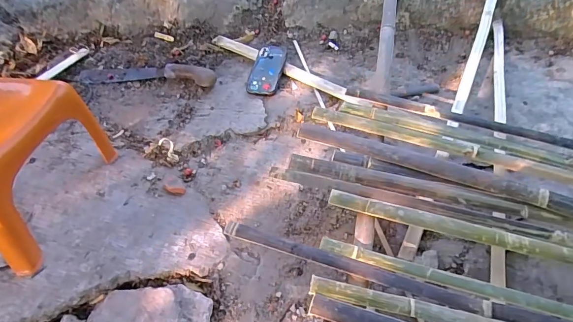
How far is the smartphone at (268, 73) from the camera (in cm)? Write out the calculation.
Opposite edges: (273, 45), (258, 95)
Actual size parallel to the image plane: about 14.1 cm
Size in the image = sqrt((273 - 258)^2 + (95 - 45)^2) = 52 px
Focal length: about 380 px
Depth = focal length * actual size / size in the image = 380 * 14.1 / 52 = 103.0 cm
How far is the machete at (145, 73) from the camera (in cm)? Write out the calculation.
Opposite edges: (80, 72), (216, 76)
Actual size parallel to the image plane: about 37.1 cm
Size in the image = sqrt((216 - 80)^2 + (76 - 72)^2) = 136 px
Depth = focal length * actual size / size in the image = 380 * 37.1 / 136 = 103.7 cm
